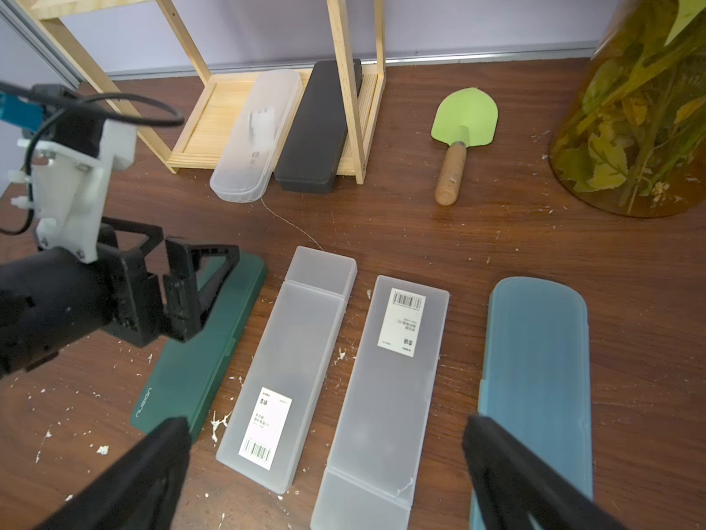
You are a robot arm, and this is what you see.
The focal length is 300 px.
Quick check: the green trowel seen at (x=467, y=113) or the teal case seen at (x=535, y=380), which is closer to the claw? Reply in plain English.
The teal case is nearest.
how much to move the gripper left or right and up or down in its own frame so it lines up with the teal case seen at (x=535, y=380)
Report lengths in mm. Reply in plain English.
Move 181 mm right and 101 mm down.
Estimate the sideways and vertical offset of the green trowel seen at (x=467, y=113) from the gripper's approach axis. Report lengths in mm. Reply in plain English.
Shift 194 mm right and 81 mm up.
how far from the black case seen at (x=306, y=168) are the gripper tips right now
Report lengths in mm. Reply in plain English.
Roughly 312 mm.
